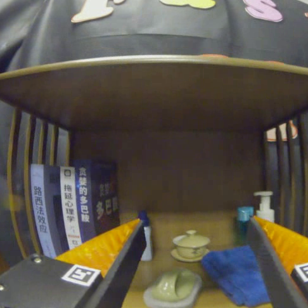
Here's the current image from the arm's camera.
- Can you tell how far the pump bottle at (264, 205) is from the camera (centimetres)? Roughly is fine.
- ~41 centimetres
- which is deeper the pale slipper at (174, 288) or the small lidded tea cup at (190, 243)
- The small lidded tea cup
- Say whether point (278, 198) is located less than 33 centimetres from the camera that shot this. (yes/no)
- No
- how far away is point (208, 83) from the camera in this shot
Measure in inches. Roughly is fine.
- ~10 inches
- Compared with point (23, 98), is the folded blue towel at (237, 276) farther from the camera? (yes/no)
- No
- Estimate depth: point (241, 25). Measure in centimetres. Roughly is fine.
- ~59 centimetres
